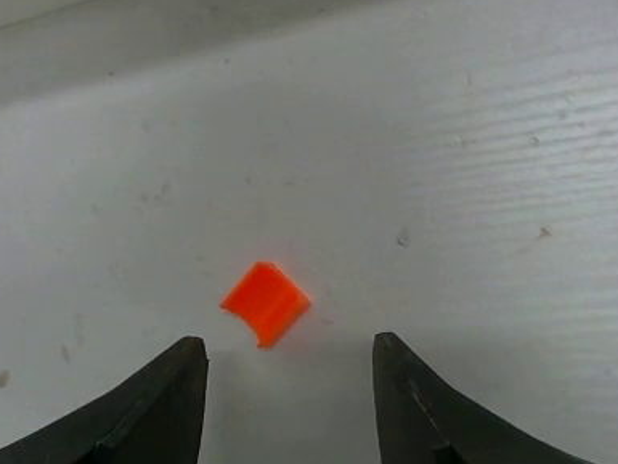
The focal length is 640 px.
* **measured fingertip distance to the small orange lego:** 18 mm
